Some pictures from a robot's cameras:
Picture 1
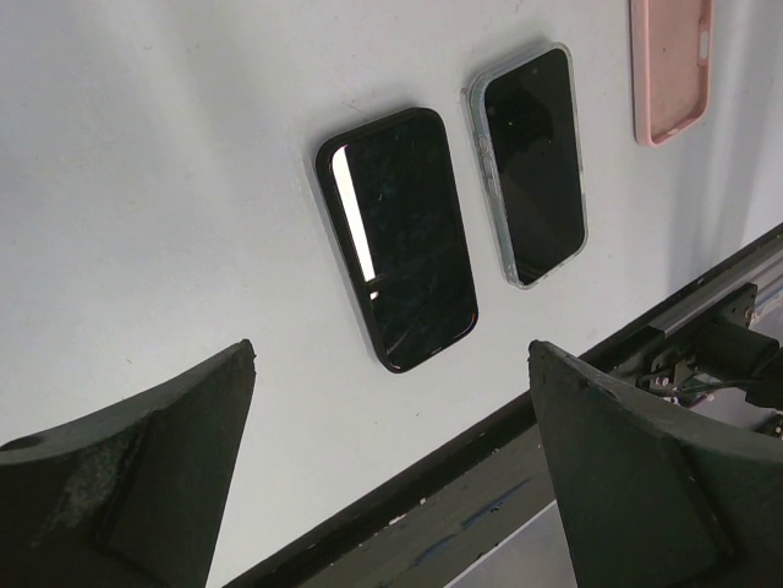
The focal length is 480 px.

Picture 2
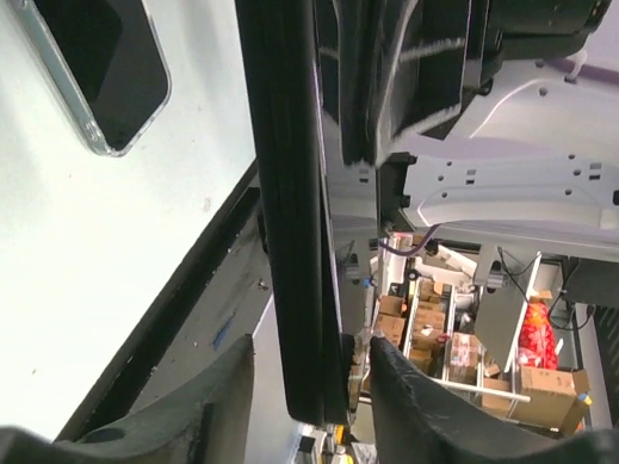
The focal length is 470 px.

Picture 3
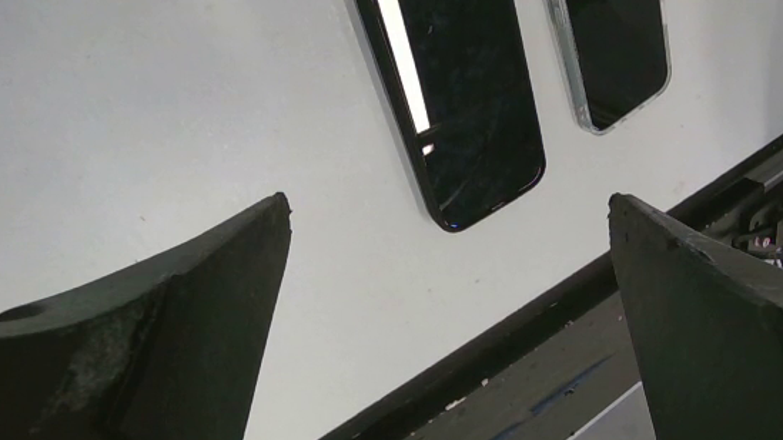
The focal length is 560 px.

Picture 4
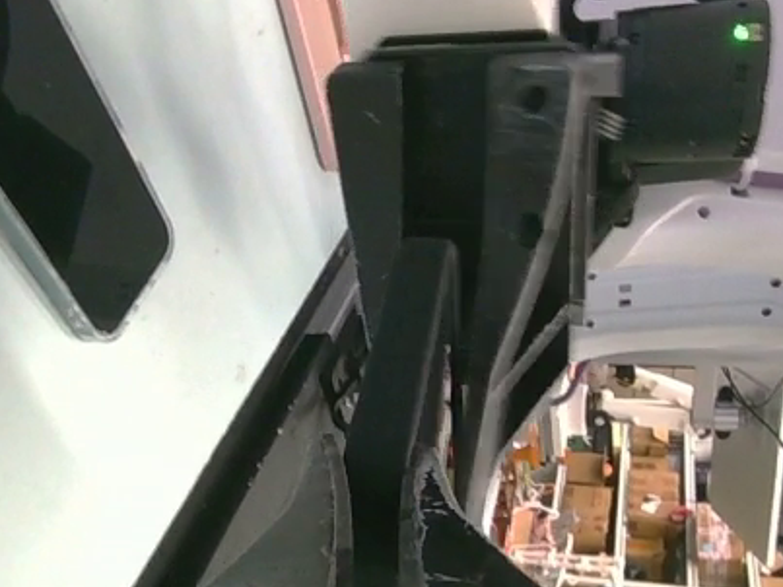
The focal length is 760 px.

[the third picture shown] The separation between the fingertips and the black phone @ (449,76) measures 5.4 inches.
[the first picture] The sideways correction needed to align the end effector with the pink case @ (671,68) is 8.4 inches to the right.
